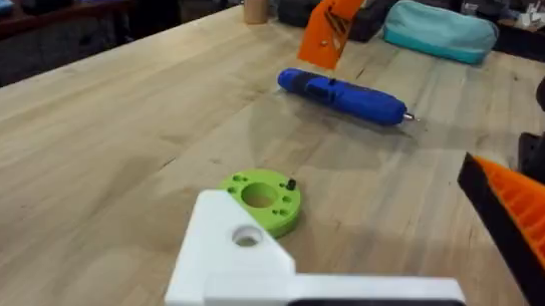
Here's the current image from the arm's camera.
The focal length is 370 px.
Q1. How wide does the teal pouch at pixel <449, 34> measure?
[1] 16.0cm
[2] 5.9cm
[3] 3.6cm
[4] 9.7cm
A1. 4

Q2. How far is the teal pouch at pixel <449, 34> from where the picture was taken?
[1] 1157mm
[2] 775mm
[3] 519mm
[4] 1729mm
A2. 2

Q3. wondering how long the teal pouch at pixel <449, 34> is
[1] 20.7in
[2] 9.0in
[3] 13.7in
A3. 2

